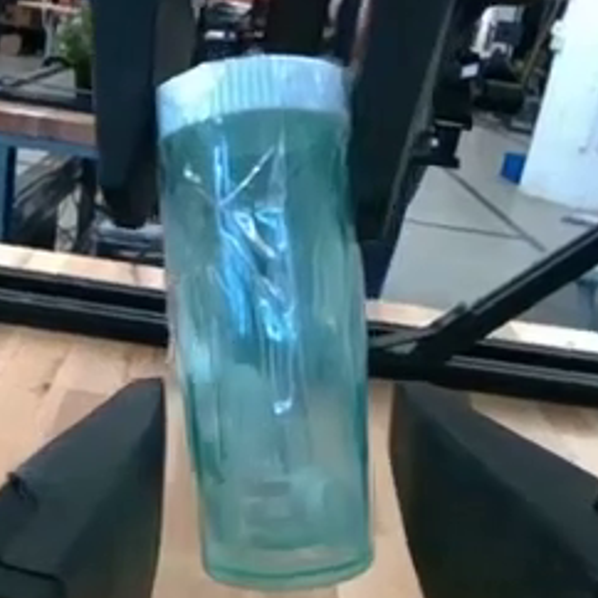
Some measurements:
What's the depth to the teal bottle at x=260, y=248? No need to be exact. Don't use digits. Eleven centimetres
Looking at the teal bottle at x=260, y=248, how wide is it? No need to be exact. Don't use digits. Three centimetres
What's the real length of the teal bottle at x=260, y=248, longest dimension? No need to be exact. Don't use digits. Seven centimetres
